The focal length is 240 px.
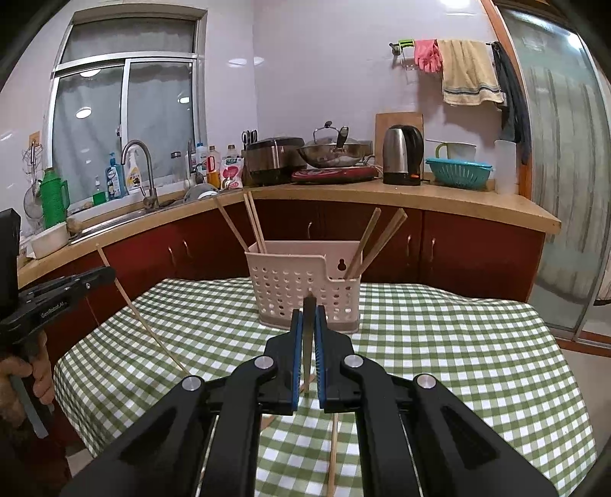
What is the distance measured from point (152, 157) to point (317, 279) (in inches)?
58.22

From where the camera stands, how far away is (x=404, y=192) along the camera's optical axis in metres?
0.602

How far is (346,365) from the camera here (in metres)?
0.070

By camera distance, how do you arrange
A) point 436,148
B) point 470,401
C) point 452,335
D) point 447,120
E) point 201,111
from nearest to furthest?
point 470,401 < point 452,335 < point 436,148 < point 447,120 < point 201,111

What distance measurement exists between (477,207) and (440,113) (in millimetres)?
702

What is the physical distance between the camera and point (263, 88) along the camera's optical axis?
1.393 m

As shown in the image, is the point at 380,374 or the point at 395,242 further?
the point at 395,242

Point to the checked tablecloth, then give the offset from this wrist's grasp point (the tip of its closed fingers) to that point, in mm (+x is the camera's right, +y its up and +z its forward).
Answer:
(439, 344), offset (214, -104, 190)

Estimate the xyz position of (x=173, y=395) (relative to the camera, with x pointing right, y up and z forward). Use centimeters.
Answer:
(-3.9, -4.1, 5.2)

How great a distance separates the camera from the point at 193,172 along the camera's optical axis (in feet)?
3.841

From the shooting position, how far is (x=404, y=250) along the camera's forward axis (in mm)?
647

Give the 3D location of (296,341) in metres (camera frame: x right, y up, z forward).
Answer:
(-0.004, -0.032, 0.087)

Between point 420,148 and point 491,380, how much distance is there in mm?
706

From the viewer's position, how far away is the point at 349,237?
0.755 meters

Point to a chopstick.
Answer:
(306, 346)

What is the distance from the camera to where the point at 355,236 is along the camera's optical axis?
73.9 centimetres

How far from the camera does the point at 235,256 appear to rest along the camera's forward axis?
3.222 ft

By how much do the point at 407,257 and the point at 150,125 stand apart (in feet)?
5.417

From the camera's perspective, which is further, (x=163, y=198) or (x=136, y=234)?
(x=163, y=198)

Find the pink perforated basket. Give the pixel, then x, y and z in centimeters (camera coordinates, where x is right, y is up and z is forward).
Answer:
(302, 285), at (-0.8, -4.2, 36.0)
